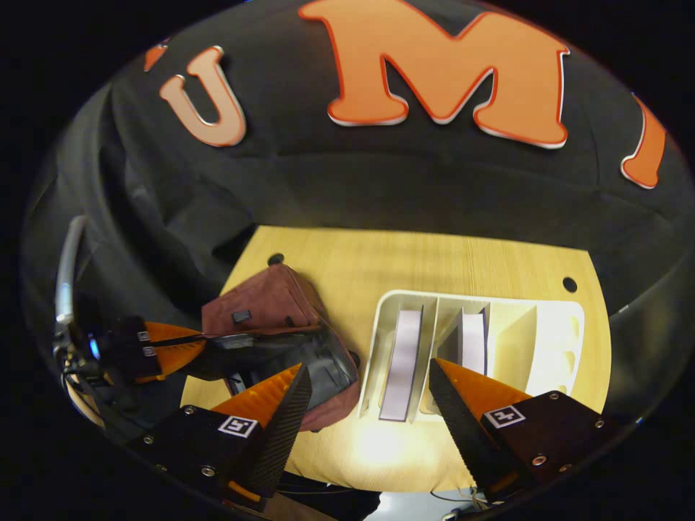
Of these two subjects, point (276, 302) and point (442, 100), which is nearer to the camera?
point (442, 100)

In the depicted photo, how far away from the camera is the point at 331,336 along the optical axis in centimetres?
41.7

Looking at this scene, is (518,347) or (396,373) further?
(518,347)

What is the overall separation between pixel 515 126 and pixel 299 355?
61.3cm

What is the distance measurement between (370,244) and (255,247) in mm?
373

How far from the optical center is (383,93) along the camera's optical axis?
25.8 cm

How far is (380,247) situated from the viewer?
0.615 m

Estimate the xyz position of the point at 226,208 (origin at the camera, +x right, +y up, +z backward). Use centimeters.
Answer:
(-38.6, 19.0, -65.1)

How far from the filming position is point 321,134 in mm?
357

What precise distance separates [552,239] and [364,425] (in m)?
0.710

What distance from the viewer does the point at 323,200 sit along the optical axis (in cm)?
54.6

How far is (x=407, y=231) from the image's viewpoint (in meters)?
0.616

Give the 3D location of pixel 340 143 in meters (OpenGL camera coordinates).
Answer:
(-0.015, 0.239, -0.372)

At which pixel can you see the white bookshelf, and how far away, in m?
[545, 339], 0.294 m

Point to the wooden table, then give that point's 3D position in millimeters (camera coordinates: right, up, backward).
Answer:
[400, 261], at (134, -3, -575)

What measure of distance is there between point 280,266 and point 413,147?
38.2 centimetres

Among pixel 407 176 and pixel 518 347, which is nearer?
pixel 518 347

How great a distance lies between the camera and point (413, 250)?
0.586 metres

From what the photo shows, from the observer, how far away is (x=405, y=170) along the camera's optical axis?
0.406 metres
